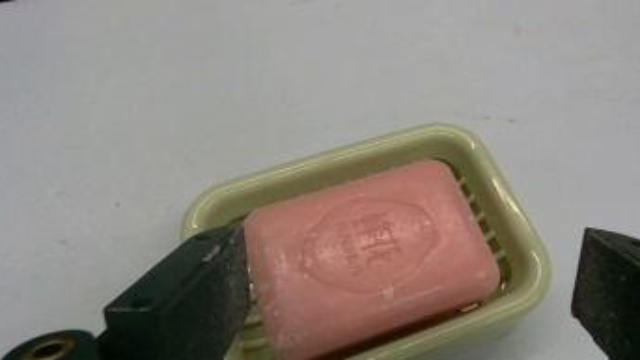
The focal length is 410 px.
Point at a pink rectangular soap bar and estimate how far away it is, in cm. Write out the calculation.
Position in the image: (372, 260)
Opposite edges: (258, 294), (474, 222)
Apparent span = √((474 − 258)² + (294 − 222)²) = 228 px
True span ≈ 7.3 cm
Distance = focal length × true span / apparent span = 410 × 7.3 / 228 = 13.1 cm
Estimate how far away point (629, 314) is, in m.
0.077
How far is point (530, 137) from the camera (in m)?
0.206
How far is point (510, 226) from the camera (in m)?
0.150
